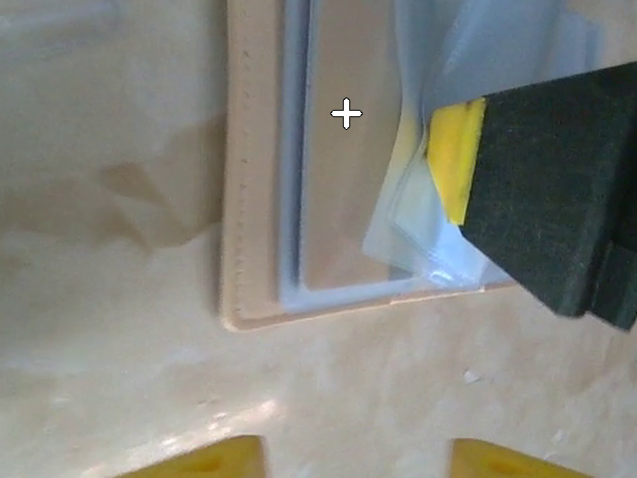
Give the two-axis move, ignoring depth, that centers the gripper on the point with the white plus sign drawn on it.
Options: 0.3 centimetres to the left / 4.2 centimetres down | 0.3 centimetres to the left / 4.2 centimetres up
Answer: 0.3 centimetres to the left / 4.2 centimetres up
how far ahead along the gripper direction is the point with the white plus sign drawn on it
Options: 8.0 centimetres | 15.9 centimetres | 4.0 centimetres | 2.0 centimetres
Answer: 8.0 centimetres
